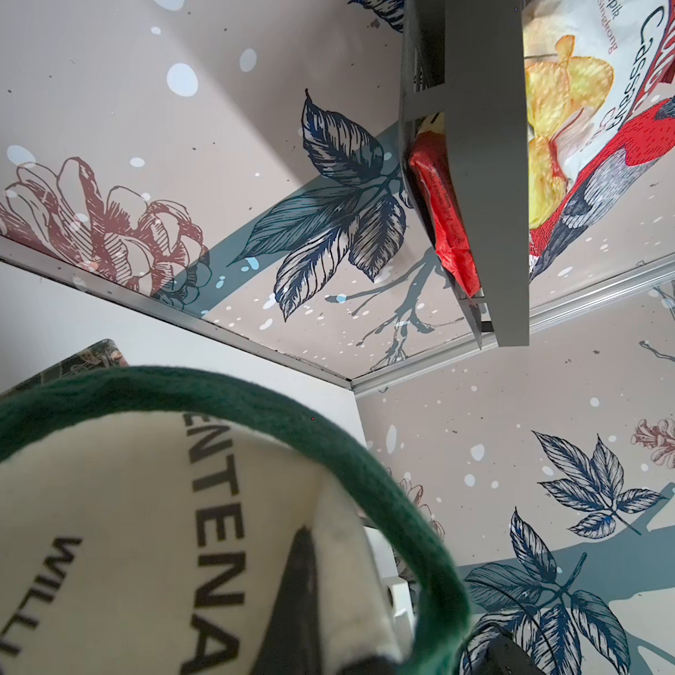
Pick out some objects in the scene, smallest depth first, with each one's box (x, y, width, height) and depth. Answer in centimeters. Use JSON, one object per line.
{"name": "gray wall shelf", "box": [399, 0, 130, 346], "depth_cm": 18.6}
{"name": "red package", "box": [408, 113, 73, 184], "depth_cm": 20.0}

